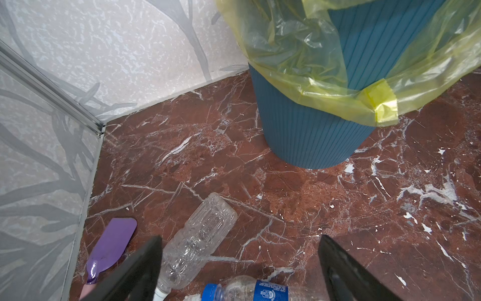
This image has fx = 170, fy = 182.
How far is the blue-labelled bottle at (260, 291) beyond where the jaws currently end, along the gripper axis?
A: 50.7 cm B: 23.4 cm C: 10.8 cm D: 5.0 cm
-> D
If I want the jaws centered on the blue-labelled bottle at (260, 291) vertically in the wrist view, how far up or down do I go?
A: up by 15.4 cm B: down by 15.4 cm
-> B
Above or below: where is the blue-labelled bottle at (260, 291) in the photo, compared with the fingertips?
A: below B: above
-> A
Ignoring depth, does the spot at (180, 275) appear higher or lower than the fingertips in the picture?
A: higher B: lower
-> B
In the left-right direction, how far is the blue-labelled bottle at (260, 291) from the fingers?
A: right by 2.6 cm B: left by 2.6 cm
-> A
